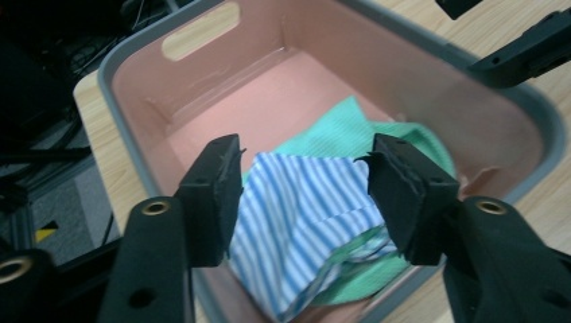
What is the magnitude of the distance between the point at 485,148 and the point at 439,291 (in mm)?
98

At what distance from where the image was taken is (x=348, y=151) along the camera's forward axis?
0.726ft

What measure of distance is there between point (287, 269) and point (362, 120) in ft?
0.405

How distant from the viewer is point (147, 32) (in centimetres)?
24.6

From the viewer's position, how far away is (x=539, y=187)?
0.210 m

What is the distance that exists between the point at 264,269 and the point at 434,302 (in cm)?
11.3

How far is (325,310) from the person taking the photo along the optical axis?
0.622ft

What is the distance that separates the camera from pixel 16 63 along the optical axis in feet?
3.561

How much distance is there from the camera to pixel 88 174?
1.246m

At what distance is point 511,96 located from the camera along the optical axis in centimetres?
15.7

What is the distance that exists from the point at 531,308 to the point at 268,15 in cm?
30.5

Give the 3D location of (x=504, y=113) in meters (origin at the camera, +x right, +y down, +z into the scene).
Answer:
(0.125, -0.027, 0.165)

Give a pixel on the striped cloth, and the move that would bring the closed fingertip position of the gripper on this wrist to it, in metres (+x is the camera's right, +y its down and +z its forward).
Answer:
[303,216], offset (0.003, 0.031, 0.089)

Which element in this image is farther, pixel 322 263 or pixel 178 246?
pixel 322 263

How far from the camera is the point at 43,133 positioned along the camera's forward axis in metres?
1.350

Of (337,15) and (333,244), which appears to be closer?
(333,244)

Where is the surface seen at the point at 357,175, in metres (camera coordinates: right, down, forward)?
(0.054, 0.011, 0.213)

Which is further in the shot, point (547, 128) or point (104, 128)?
point (104, 128)
